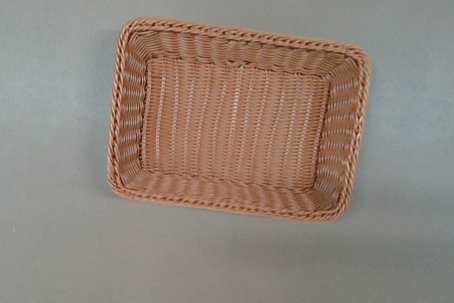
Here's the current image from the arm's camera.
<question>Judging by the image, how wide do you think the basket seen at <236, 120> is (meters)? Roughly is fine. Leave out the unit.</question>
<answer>0.24</answer>
